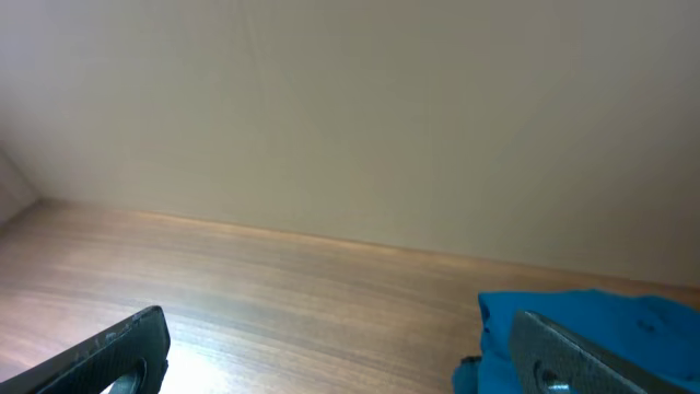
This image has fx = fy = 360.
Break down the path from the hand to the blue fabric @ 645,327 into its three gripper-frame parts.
11.5 in right, 7.4 in down and 7.5 in forward in the gripper frame.
